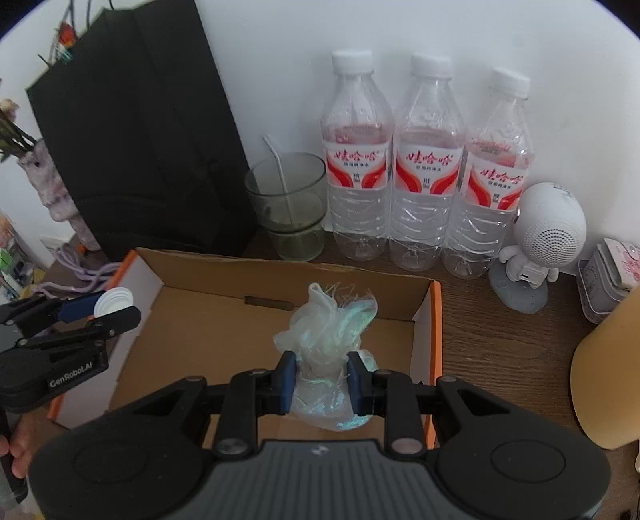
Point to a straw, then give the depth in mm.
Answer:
[281,172], 308 mm

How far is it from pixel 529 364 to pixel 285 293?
263mm

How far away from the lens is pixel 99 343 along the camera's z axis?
148 millimetres

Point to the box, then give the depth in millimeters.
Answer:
(208, 328), 308 millimeters

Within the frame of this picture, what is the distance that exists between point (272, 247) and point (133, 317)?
0.667 feet

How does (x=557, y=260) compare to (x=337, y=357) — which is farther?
(x=557, y=260)

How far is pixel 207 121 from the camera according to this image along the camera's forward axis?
0.808ft

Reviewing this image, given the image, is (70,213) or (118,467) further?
(70,213)

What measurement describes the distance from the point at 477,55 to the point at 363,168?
15.0cm

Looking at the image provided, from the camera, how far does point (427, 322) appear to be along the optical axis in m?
0.226

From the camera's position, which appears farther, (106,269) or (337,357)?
(106,269)

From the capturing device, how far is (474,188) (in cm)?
22.1

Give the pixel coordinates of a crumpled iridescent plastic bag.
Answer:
(332, 328)

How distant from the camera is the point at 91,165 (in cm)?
24.4

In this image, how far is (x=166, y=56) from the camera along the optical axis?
0.550 ft

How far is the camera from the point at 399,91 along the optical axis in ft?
0.689

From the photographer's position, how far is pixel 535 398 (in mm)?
220

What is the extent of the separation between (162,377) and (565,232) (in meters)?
0.425

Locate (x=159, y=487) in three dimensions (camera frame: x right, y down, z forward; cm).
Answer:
(-2.9, 3.6, 3.9)

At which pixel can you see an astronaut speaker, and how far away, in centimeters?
(540, 240), 21.6 centimeters

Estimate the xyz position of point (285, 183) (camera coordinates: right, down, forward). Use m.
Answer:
(-0.040, -0.116, 0.311)
